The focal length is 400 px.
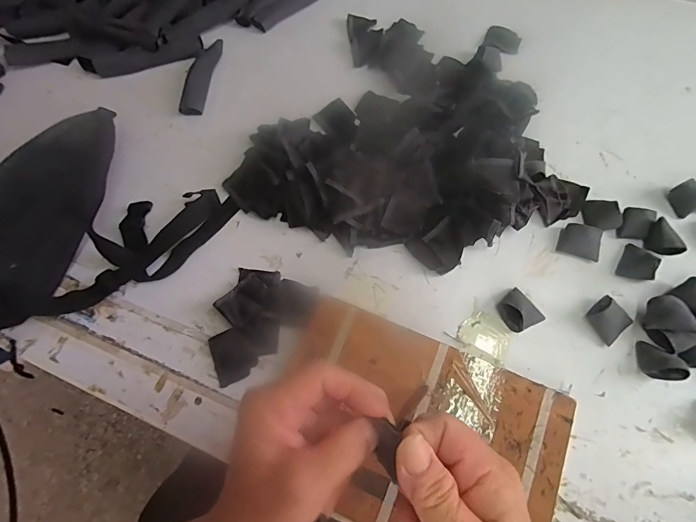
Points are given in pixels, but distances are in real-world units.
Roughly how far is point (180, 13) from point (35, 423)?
1170mm

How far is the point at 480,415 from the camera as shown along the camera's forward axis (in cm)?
37.6

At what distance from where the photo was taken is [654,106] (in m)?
0.540

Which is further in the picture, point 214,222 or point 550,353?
point 214,222

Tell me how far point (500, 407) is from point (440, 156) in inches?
11.02

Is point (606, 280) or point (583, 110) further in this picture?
point (583, 110)

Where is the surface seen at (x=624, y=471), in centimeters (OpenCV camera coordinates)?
(25.8, 19.6, 36.5)

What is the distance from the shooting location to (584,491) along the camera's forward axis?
36.2 cm

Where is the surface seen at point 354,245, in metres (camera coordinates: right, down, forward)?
(0.009, -0.018, 0.463)

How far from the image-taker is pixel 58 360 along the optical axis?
433 millimetres

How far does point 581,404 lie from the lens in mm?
390

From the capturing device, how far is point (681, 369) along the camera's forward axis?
37.4cm

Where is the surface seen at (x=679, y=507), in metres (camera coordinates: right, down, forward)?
(0.299, 0.221, 0.352)

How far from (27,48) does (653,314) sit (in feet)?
3.000

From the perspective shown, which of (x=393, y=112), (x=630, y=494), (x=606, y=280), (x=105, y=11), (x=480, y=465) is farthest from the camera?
(x=105, y=11)

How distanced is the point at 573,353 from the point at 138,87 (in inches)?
25.96

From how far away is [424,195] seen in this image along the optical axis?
0.460 m

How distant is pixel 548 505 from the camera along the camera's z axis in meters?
0.349

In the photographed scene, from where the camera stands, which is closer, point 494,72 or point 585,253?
point 585,253

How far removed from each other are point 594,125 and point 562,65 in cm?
11.5

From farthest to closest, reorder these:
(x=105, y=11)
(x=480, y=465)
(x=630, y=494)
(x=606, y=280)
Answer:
(x=105, y=11)
(x=606, y=280)
(x=630, y=494)
(x=480, y=465)

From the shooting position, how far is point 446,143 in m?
0.472

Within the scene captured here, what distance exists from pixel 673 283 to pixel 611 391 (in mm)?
146
